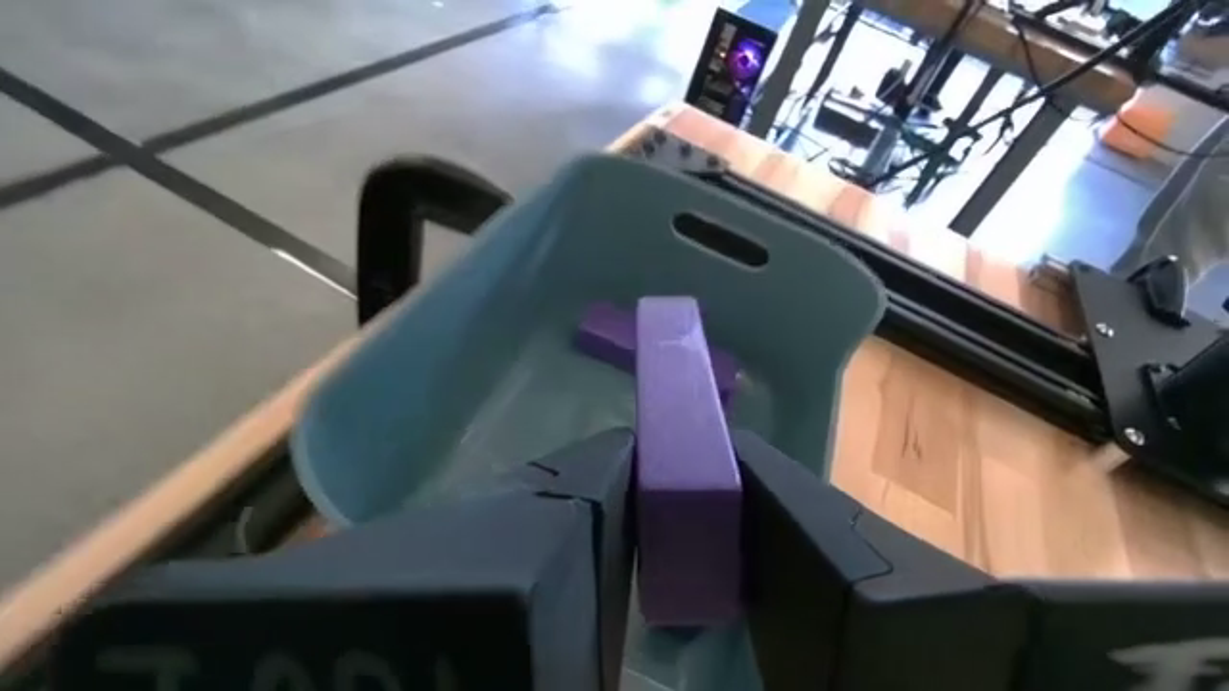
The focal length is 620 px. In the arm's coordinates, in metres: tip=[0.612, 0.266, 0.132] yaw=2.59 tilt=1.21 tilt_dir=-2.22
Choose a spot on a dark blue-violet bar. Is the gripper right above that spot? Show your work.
Dark blue-violet bar: pixel (676, 442)
Where the gripper would land: (678, 461)
Error right in the image ≈ -0.006 m
Error up in the image ≈ -0.009 m (as if seen from straight overhead; perspective puts the point's pixel above the landing spot)
Image right, in the arm's axes = (cos(yaw), sin(yaw)) = (cos(2.59), sin(2.59)) = (-0.852, 0.524)
Image up, in the arm's axes = (-sin(yaw), cos(yaw)) = (-0.524, -0.852)
Move = error right × image right + error up × image up = -0.006 × (-0.852, 0.524) + (-0.009) × (-0.524, -0.852) = (0.010, 0.005) m
Target = tip + move = (0.612, 0.266) + (0.010, 0.005) = (0.622, 0.271) m
Length of the move = √(0.010² + 0.005²) = 0.011 m
Lined up (within 0.02 m)? 0.011 < 0.02, so yes
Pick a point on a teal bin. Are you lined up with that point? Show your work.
Teal bin: pixel (578, 238)
Where the gripper would land: (678, 461)
Error right in the image ≈ -0.014 m
Error up in the image ≈ 0.168 m
Image right, in the arm's axes = (cos(yaw), sin(yaw)) = (cos(2.59), sin(2.59)) = (-0.852, 0.524)
Image up, in the arm's axes = (-sin(yaw), cos(yaw)) = (-0.524, -0.852)
Move = error right × image right + error up × image up = -0.014 × (-0.852, 0.524) + 0.168 × (-0.524, -0.852) = (-0.076, -0.150) m
Target = tip + move = (0.612, 0.266) + (-0.076, -0.150) = (0.536, 0.116) m
Length of the move = √((-0.076)² + (-0.150)²) = 0.168 m
Lined up (within 0.02 m)? 0.168 ≥ 0.02, so no
